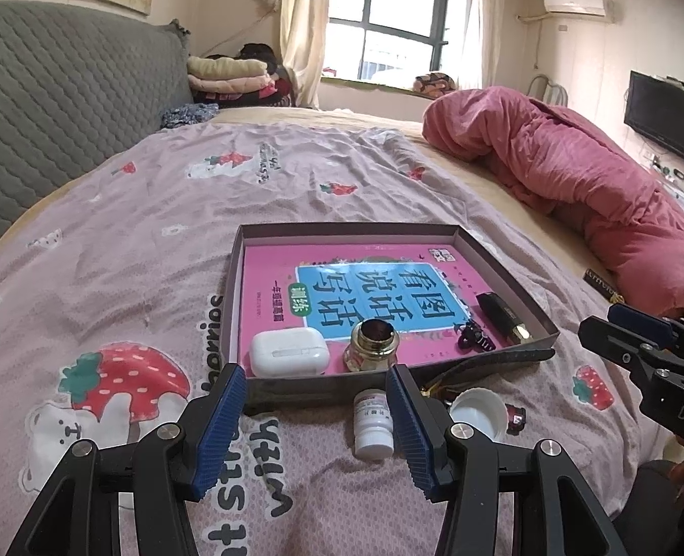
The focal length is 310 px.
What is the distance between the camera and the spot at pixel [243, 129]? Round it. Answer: I'd estimate 86 centimetres.
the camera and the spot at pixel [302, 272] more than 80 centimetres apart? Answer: no
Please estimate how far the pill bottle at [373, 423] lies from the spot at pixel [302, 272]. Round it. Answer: ~19 centimetres
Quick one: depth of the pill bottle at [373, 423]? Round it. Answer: It's roughly 19 centimetres from the lens.
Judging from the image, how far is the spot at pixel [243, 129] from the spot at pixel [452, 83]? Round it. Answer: Around 270 centimetres.
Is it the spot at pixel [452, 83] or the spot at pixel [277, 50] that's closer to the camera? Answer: The spot at pixel [277, 50], it seems.
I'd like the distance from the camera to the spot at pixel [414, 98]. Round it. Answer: Maybe 269 centimetres.
